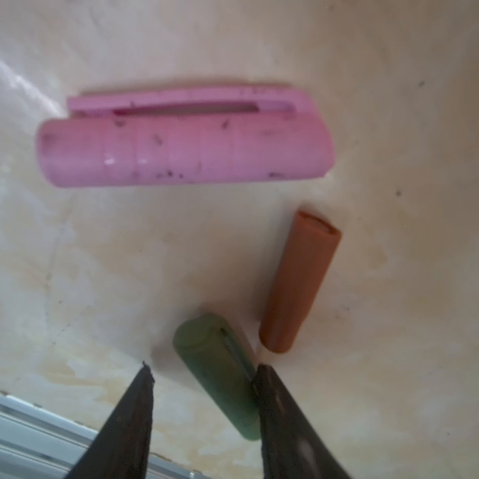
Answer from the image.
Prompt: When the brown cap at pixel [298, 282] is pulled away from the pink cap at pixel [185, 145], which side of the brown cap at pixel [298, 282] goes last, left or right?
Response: left

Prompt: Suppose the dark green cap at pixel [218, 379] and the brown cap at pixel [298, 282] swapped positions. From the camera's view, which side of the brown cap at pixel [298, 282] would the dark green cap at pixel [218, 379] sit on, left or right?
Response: right

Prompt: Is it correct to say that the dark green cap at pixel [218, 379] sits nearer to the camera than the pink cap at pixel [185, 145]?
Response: no

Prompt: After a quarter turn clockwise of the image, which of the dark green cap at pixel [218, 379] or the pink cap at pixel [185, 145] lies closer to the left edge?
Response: the dark green cap

